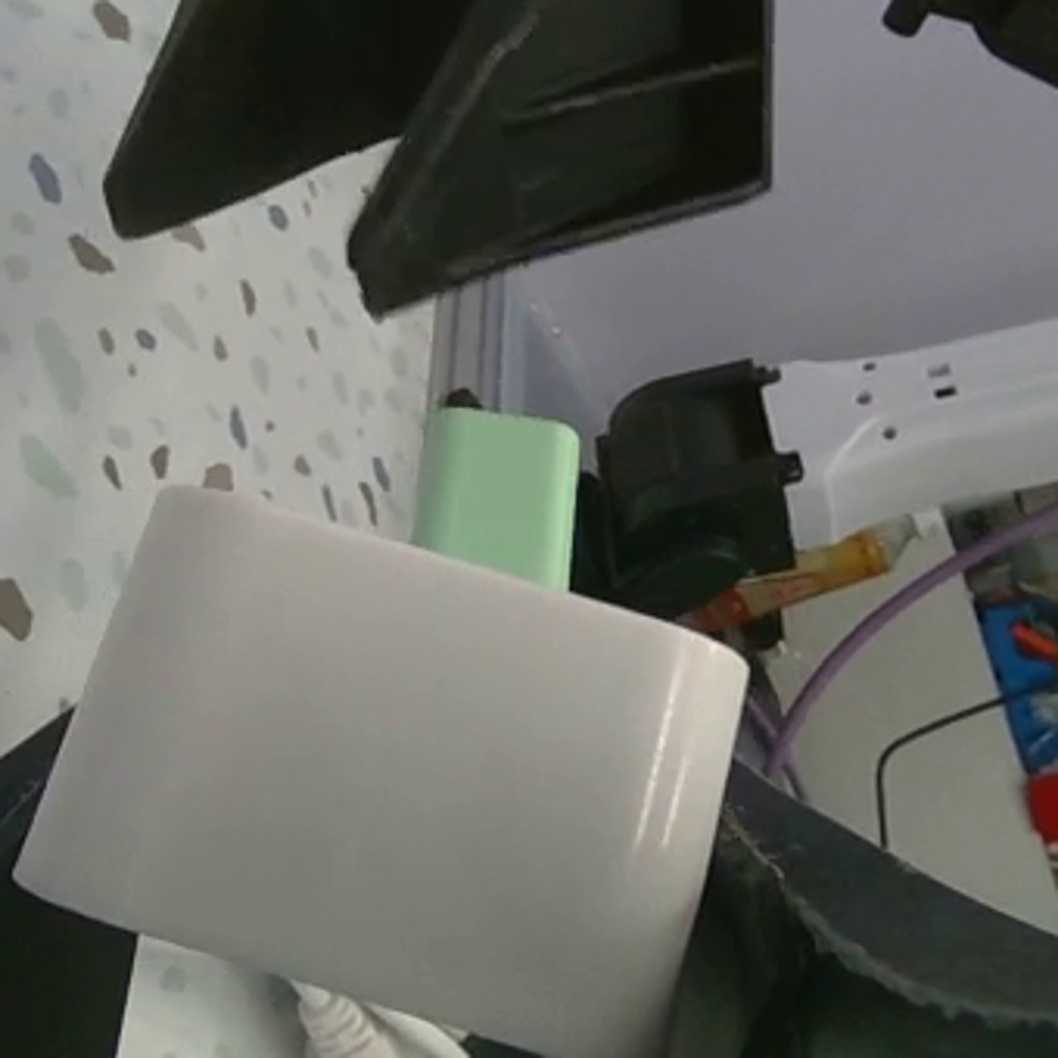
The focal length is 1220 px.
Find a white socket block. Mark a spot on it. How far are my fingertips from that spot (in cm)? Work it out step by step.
Where the fingertips would meet: at (385, 702), depth ≈ 14.8 cm
White socket block: at (393, 773), depth ≈ 8.3 cm
Forward = object depth - fingertip depth = 8.3 - 14.8 = -6.5 cm
Right of the fingertips ≈ 0.4 cm
Down from the fingertips ≈ -0.6 cm
Distance = √(forward² + right² + down²) = √((-6.5)² + 0.4² + (-0.6)²) = 6.5 cm
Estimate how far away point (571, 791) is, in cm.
8.4
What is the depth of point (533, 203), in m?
0.203
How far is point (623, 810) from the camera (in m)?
0.084
